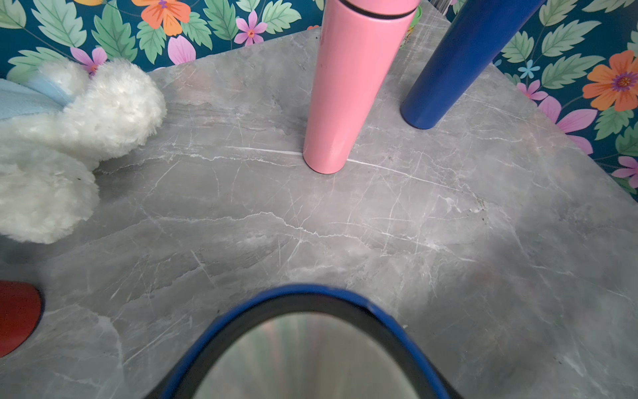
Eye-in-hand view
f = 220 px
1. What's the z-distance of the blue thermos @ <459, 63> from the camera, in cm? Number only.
26.9
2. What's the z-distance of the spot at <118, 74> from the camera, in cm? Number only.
21.2
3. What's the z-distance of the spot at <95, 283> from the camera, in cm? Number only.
23.2
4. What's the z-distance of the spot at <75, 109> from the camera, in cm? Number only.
21.3
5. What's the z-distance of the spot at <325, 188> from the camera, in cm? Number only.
30.2
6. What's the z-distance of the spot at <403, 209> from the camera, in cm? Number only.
30.4
